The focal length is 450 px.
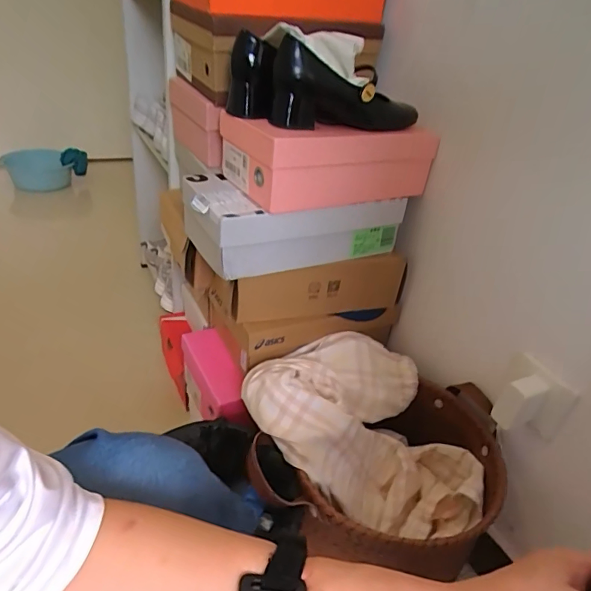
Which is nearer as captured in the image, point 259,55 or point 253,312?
point 259,55

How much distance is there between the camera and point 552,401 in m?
0.61

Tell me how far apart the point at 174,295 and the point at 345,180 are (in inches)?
26.89

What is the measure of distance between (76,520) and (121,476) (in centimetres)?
7.1

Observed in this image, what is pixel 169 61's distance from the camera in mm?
854

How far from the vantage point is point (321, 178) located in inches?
24.48

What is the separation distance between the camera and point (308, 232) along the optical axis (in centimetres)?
66.1

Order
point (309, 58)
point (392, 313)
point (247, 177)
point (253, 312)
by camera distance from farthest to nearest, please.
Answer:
point (392, 313) → point (253, 312) → point (247, 177) → point (309, 58)

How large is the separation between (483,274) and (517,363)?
455mm

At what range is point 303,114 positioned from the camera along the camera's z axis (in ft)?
2.13

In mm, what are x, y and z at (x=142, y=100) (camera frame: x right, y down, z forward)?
(-403, -514, 1187)

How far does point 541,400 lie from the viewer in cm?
61.1

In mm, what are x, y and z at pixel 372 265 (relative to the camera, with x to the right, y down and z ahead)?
(129, -50, 758)

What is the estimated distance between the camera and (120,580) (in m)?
0.23

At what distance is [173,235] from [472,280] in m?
0.68

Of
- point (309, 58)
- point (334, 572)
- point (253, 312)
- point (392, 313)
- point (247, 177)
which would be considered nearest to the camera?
point (334, 572)

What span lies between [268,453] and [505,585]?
408 mm

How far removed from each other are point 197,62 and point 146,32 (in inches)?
21.60

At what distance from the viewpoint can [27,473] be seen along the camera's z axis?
0.758ft

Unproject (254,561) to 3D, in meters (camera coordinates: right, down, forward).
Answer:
(-0.023, 0.146, 0.246)

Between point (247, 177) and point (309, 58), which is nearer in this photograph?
point (309, 58)

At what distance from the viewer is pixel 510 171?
2.746ft
